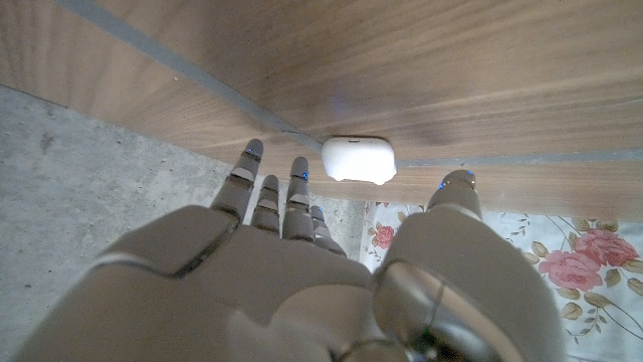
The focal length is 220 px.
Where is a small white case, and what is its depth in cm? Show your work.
Location: (358, 157)
Endpoints: (322, 158), (394, 162)
Size in the image = √((394 − 322)² + (162 − 158)²) = 72 px
True size ≈ 5.7 cm
Depth = focal length × true size / size in the image = 220 × 5.7 / 72 = 17.4 cm
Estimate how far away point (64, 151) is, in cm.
23.9
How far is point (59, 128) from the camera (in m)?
0.236
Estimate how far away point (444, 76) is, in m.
0.098
